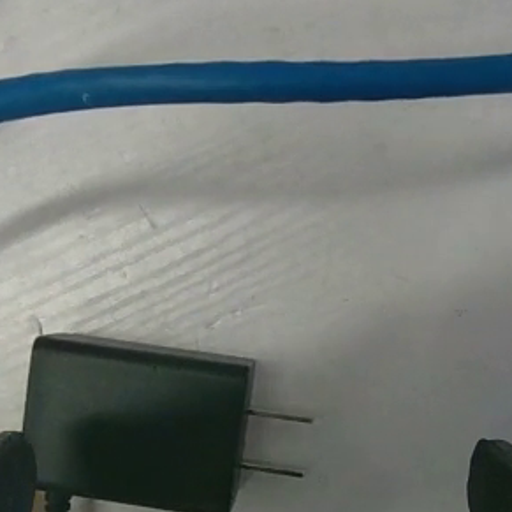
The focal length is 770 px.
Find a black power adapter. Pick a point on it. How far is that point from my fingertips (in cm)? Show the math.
Where the fingertips would meet: pixel (249, 451), depth ≈ 14.9 cm
Black power adapter: pixel (138, 407), depth ≈ 16.8 cm
Forward = object depth − fingertip depth = 16.8 − 14.9 = 1.9 cm
Right of the fingertips ≈ -2.5 cm
Down from the fingertips ≈ -0.7 cm
Total distance = √(forward² + right² + down²) = √(1.9² + (-2.5)² + (-0.7)²) = 3.2 cm
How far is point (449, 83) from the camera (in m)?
0.117
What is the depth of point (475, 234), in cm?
18.6
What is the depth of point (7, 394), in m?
0.194
